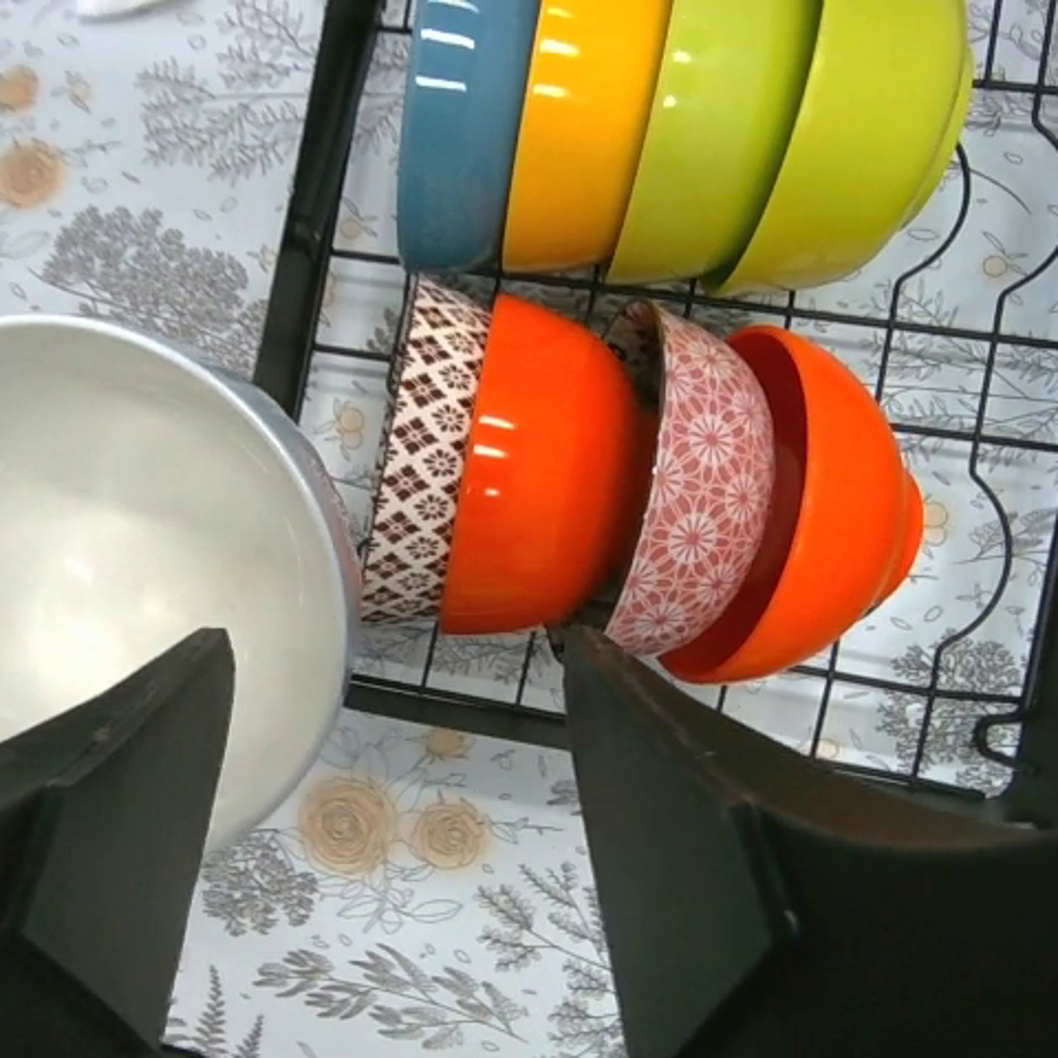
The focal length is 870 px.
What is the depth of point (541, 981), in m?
0.34
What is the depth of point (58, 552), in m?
0.22
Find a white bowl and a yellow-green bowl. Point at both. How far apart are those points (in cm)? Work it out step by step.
White bowl: pixel (150, 505), depth ≈ 21.8 cm
Yellow-green bowl: pixel (735, 71), depth ≈ 22.8 cm
Gap in the image plane ≈ 19.1 cm
Depth gap = 22.8 - 21.8 = 1.0 cm
Straight-line distance = √(gap in the image plane² + depth gap²) = √(19.1² + 1.0²) = 19.1 cm
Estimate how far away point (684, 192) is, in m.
0.24
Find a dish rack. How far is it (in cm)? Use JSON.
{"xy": [1043, 732], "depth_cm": 29.0}
